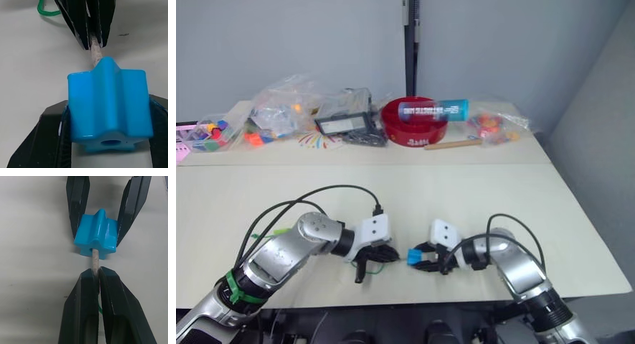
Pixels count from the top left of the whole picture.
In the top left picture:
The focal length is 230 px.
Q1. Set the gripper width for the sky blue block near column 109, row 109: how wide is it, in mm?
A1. 30

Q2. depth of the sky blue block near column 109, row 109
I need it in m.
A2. 0.076

